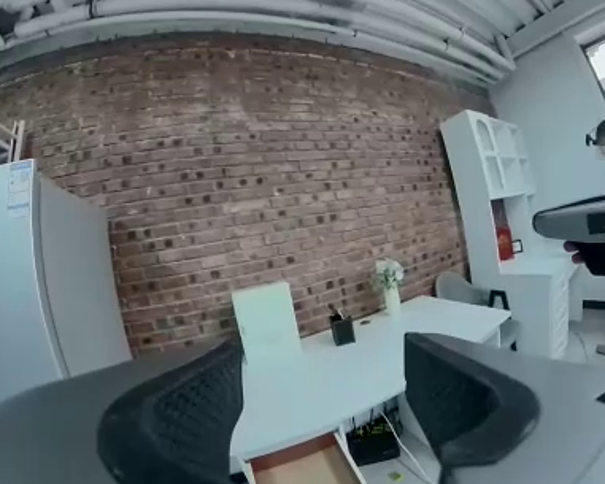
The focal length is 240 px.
- deeper of the spot at x=191, y=54 and the spot at x=291, y=30: the spot at x=291, y=30
- deeper of the spot at x=527, y=111 and the spot at x=397, y=43: the spot at x=527, y=111
- deeper of the spot at x=308, y=410 and the spot at x=183, y=184: the spot at x=183, y=184
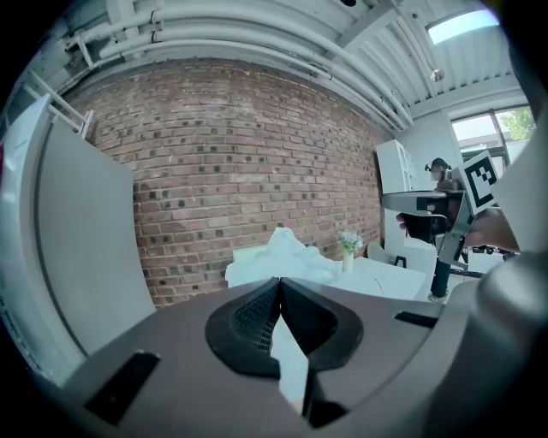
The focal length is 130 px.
- deeper of the spot at x=197, y=232 and the spot at x=368, y=209: the spot at x=368, y=209
- deeper of the spot at x=279, y=158 and the spot at x=341, y=252: the spot at x=341, y=252
- deeper of the spot at x=392, y=233 and the spot at x=288, y=154: the spot at x=392, y=233
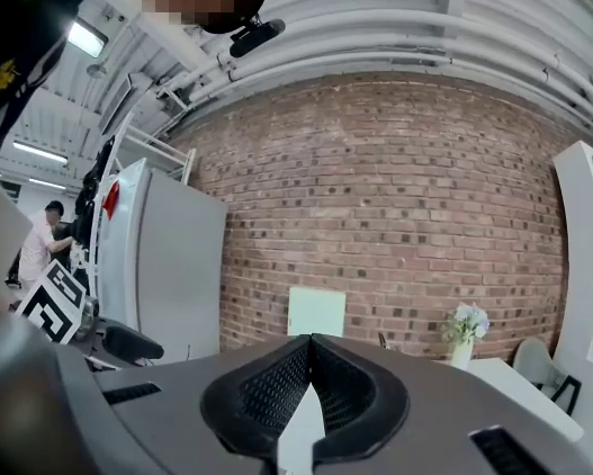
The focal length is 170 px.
- deeper of the spot at x=335, y=324 and the spot at x=273, y=298: the spot at x=273, y=298
